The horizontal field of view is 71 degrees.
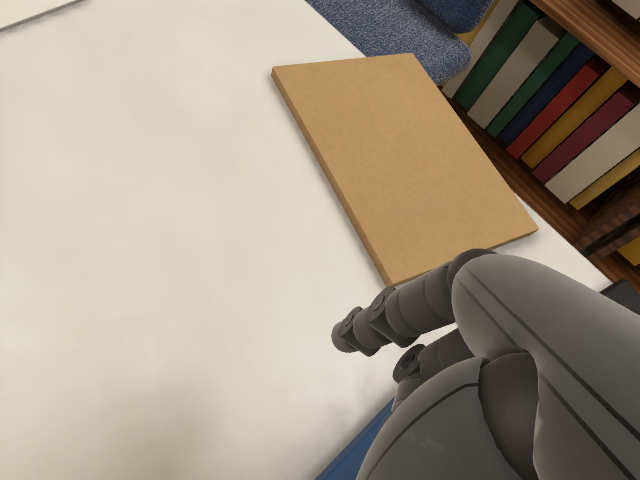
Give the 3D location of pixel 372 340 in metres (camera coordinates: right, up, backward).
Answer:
(0.021, -0.040, -0.178)

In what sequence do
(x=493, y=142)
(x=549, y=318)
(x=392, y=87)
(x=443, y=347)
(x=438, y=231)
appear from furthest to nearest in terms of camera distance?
(x=493, y=142) > (x=392, y=87) > (x=438, y=231) > (x=443, y=347) > (x=549, y=318)

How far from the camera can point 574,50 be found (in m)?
1.372

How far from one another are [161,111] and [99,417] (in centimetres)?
25.4

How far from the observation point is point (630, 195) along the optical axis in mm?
1454

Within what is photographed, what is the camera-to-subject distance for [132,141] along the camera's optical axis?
0.372 meters

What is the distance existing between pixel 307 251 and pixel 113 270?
145 millimetres

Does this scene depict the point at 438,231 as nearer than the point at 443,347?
No

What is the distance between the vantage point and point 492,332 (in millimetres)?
95

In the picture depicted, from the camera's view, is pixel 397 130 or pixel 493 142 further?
pixel 493 142

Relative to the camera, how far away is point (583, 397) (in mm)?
65

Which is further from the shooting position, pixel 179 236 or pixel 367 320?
pixel 179 236

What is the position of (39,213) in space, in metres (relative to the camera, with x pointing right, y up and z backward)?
(-0.200, 0.019, -0.320)

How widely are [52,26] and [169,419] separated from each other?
0.366m

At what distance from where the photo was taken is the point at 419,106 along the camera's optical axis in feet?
1.569

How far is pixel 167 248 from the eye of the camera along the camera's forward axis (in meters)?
0.334

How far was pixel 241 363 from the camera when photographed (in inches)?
12.09

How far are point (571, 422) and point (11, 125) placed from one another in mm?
413

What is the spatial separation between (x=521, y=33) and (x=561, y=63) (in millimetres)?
156

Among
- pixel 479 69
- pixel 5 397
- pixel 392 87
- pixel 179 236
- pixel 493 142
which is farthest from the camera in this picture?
pixel 493 142

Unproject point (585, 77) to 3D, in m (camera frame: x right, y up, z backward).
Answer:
(0.788, 0.483, -1.330)

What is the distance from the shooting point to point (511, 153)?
162.1 centimetres

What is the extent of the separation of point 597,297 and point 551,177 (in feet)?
6.011
